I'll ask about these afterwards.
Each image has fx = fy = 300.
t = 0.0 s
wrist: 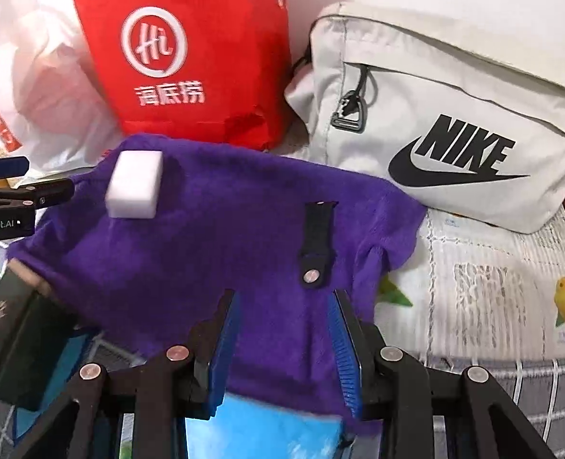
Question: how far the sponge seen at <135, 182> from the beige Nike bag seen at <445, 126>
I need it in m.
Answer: 0.303 m

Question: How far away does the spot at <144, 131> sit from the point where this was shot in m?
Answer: 0.349 m

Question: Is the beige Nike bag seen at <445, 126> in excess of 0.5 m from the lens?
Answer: No

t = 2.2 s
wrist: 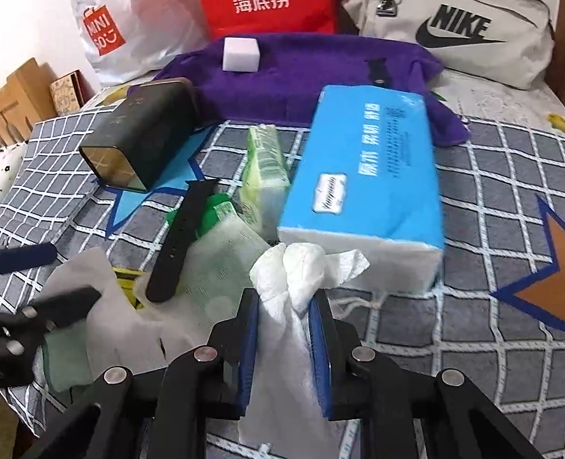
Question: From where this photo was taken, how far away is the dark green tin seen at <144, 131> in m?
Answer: 0.244 m

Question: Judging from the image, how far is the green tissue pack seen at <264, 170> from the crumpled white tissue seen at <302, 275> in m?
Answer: 0.082 m

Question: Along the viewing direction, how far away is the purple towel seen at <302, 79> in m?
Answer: 0.348 m

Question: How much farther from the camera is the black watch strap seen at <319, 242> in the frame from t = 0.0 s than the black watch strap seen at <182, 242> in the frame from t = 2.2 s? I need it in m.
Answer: 0.062 m

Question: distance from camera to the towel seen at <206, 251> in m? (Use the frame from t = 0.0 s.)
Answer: 0.261 m

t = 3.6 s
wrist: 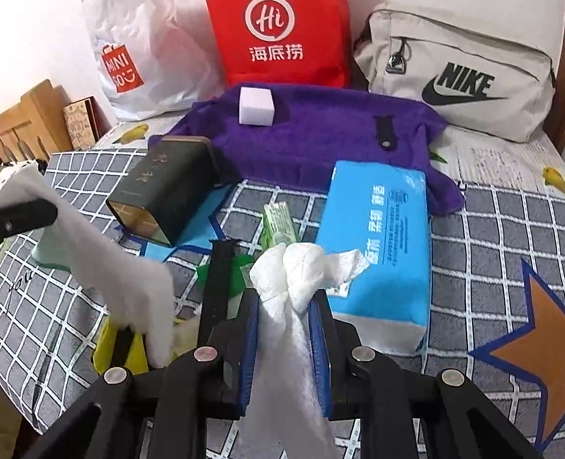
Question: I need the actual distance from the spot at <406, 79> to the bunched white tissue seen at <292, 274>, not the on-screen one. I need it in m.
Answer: 0.406 m

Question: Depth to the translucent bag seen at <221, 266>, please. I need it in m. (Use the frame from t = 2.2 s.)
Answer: 0.191 m

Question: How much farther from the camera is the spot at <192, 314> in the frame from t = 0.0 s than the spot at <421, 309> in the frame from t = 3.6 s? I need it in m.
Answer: 0.052 m

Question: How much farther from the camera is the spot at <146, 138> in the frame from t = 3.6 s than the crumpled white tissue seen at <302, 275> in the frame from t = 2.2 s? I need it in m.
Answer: 0.366 m

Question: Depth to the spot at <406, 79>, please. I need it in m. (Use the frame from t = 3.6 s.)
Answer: 0.381 m

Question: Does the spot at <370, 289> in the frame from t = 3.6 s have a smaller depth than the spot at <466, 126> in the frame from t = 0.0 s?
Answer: Yes

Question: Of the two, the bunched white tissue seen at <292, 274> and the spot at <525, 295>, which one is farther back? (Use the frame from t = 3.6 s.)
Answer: The spot at <525, 295>

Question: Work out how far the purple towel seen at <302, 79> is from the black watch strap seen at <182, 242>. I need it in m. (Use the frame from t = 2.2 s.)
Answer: 0.272 m

